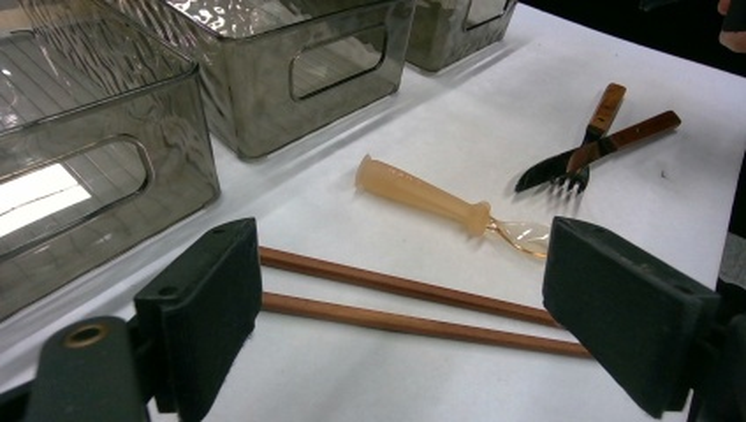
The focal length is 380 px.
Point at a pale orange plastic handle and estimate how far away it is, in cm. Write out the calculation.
Location: (382, 180)
Endpoints: (357, 169), (488, 222)
Size in the image = √((488 - 357)² + (222 - 169)²) = 141 px
True size ≈ 8.1 cm
Distance from the camera = focal length · true size / size in the image = 380 · 8.1 / 141 = 21.8 cm
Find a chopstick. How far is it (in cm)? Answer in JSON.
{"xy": [280, 303], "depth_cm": 16.7}
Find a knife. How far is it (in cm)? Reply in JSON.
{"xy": [548, 171], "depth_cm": 25.4}
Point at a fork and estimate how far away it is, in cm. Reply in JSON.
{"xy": [597, 129], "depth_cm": 29.3}
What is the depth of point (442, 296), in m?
0.18
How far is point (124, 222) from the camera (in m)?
0.17
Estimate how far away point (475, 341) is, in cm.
17.0
